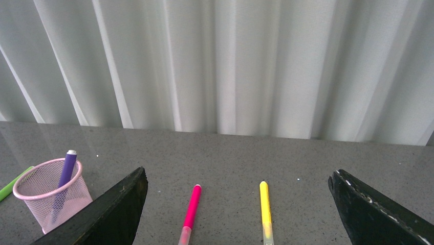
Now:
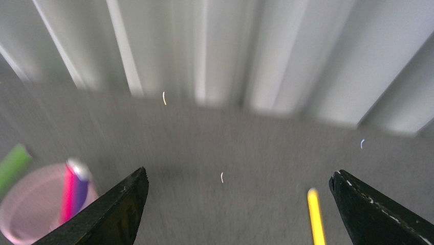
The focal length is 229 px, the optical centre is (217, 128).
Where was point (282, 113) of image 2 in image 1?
[243, 134]
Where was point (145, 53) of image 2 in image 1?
[135, 97]
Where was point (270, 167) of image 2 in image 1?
[227, 167]
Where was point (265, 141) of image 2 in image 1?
[226, 152]
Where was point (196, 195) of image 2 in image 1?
[164, 188]
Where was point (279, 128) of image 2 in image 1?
[238, 143]
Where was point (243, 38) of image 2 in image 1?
[202, 78]
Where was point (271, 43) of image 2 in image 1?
[223, 80]
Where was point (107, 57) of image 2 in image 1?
[109, 105]
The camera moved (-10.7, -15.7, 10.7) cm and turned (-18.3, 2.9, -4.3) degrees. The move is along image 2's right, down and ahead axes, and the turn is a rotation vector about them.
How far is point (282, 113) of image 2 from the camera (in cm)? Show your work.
Match in image 1: (243, 134)
Lens distortion: small
With the camera's turn undone = (243, 134) rotated by (18.3, -2.9, 4.3) degrees = (234, 61)
Disparity in y = 61 - 113 = -52 px
Pixels from centre = 61 - 128 = -67 px
Depth = (focal length × move down - pixels from centre × move ahead) / disparity = (229 × (-15.7) - (-67) × 10.7) / (-52) = (-3595.3 - (-716.9)) / (-52) = -2878.4 / (-52) = 55.4 cm
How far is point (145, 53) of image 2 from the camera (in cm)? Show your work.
Match in image 1: (135, 97)
Lens distortion: small
With the camera's turn undone = (135, 97) rotated by (18.3, -2.9, 4.3) degrees = (118, 7)
Disparity in y = 7 - 53 = -46 px
Pixels from centre = 7 - 128 = -121 px
Depth = (focal length × move down - pixels from centre × move ahead) / disparity = (229 × (-15.7) - (-121) × 10.7) / (-46) = (-3595.3 - (-1294.7)) / (-46) = -2300.6 / (-46) = 50.0 cm
